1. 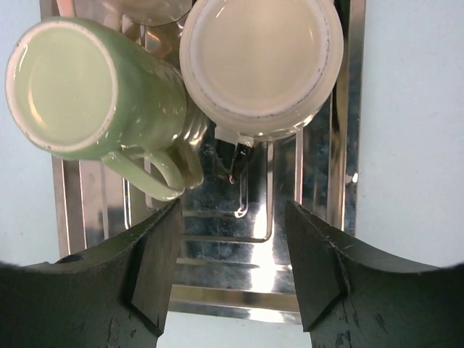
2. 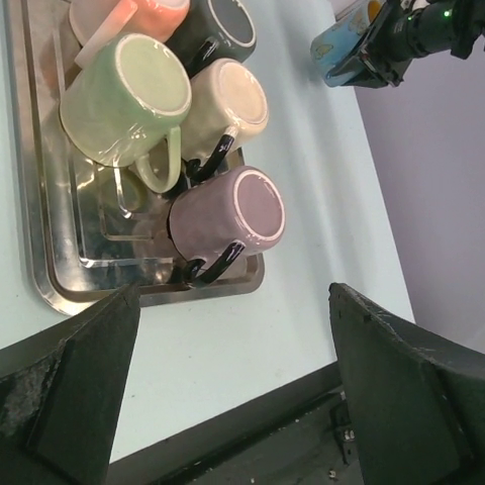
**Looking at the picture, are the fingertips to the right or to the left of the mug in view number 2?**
right

